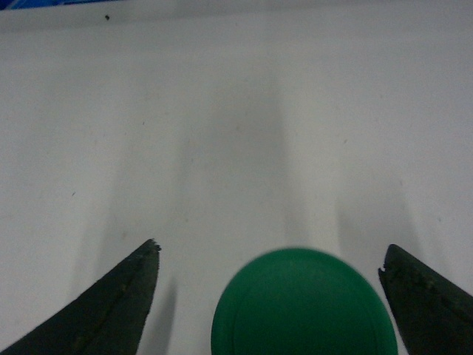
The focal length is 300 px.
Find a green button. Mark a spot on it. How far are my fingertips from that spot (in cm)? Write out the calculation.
Where the fingertips would meet: pixel (268, 251), depth ~ 10.1 cm
Green button: pixel (296, 301), depth ~ 7.7 cm
Forward = object depth - fingertip depth = 7.7 - 10.1 = -2.4 cm
Right of the fingertips ~ 0.5 cm
Down from the fingertips ~ 0.8 cm
Straight-line distance = sqrt(forward**2 + right**2 + down**2) = sqrt((-2.4)**2 + 0.5**2 + 0.8**2) = 2.6 cm
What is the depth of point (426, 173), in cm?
16.0
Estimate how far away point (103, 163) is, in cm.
18.1
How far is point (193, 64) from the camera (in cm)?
21.4
